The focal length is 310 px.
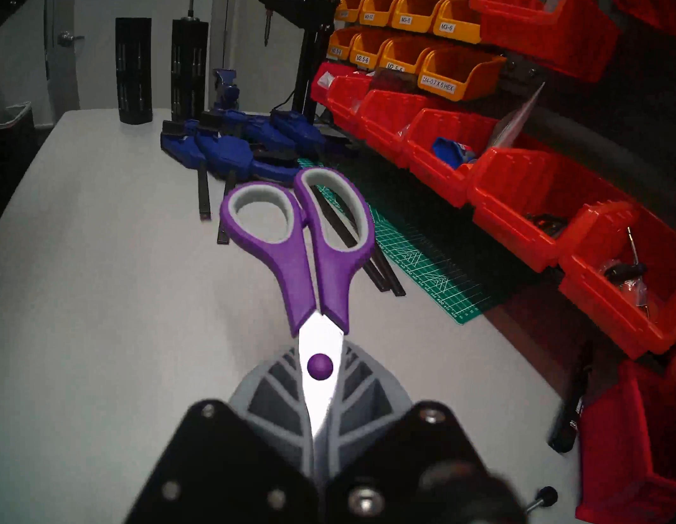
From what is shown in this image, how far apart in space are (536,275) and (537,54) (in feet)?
0.94

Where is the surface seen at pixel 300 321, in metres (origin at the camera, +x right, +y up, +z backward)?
(-0.014, -0.022, -0.114)

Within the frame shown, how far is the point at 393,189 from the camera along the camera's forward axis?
54.1 centimetres

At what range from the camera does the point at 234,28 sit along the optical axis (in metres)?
1.77

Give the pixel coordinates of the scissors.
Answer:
(310, 253)

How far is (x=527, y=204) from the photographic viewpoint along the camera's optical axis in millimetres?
340

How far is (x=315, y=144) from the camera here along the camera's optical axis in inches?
20.99

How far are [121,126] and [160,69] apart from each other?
65.87 inches

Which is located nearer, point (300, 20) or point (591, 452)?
point (591, 452)

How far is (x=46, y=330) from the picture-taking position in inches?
7.56

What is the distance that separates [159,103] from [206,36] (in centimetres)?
173.4

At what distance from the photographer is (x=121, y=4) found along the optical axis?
1.36m

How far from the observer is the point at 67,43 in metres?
1.33

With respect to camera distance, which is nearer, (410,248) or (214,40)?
(410,248)

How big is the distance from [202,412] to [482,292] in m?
0.35

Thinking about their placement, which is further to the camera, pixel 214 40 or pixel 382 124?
pixel 214 40

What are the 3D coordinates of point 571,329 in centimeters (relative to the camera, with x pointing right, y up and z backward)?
(28.1, -8.0, -34.5)

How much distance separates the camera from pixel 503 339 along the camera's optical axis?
30.6 centimetres
